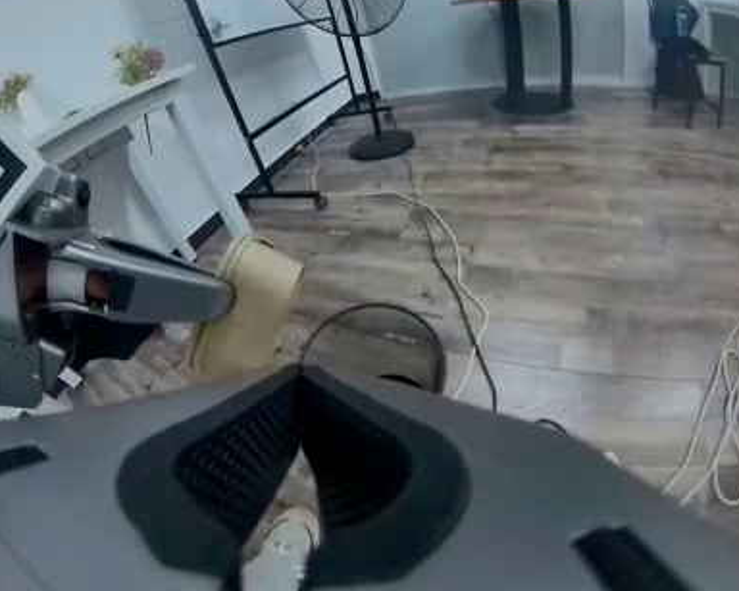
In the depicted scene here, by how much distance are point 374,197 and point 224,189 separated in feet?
2.32

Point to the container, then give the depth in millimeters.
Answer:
(249, 297), 184 millimeters

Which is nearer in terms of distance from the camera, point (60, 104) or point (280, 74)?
point (60, 104)

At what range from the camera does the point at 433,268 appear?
0.94 metres

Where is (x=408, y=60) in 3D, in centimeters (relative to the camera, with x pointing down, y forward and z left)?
(-208.7, 212.0, -46.0)

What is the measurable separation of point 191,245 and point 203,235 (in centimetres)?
8.6

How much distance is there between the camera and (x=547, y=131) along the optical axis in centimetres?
138.9

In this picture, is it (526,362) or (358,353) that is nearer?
(526,362)

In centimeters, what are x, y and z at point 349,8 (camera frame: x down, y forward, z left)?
(-142.0, 101.6, 3.0)

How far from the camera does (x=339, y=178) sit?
1480 millimetres

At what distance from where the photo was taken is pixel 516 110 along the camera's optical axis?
165.8cm

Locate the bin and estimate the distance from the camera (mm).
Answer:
(372,347), 806 mm

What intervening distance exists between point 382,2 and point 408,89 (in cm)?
149.1

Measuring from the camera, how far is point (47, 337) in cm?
10.6

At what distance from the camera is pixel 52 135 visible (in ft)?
0.95

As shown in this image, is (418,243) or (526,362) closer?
(526,362)

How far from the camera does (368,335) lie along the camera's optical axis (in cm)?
83.0

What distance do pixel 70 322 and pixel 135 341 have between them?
4.6 cm

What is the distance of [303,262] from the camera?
1081mm
